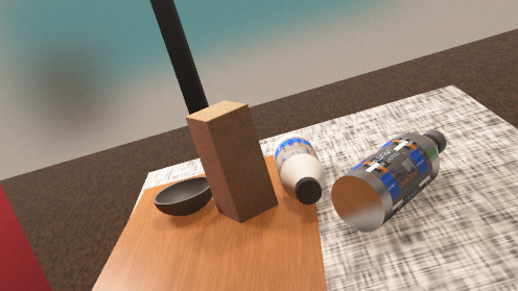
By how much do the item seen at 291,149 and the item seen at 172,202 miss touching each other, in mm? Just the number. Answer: 87
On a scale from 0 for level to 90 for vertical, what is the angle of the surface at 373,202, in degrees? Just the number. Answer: 90
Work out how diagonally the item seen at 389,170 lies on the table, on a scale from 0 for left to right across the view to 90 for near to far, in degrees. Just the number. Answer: 47
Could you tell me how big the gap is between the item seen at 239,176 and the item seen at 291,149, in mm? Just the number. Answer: 11
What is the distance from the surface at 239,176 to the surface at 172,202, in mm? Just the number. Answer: 113
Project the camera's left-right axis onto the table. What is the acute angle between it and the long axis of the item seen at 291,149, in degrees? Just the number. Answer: 86
